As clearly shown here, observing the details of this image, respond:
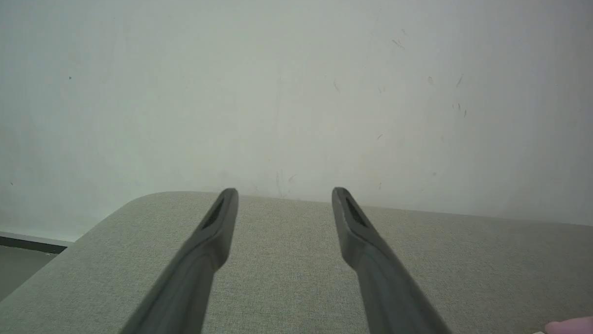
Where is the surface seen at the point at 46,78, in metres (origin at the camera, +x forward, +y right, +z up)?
(0.553, -0.619, 0.218)

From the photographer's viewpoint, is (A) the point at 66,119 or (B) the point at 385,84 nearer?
(B) the point at 385,84

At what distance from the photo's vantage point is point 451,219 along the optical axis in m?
0.449

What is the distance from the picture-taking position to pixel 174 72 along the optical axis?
535 mm

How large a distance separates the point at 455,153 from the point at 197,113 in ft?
2.051

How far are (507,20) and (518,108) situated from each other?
18.8 cm

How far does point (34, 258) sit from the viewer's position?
2.528 feet

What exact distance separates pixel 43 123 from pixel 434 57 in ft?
3.202

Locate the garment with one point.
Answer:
(577, 328)

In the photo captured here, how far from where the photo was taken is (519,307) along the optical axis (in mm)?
266

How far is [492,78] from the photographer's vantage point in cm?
49.9

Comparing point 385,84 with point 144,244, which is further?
point 385,84

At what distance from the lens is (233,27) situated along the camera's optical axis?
491mm

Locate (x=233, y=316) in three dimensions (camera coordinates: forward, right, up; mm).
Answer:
(244, -64, -151)

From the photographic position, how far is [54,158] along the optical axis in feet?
2.115

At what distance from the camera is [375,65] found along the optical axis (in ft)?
1.656

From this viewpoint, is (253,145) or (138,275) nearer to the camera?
(138,275)

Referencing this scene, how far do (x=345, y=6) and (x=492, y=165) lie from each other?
19.88 inches
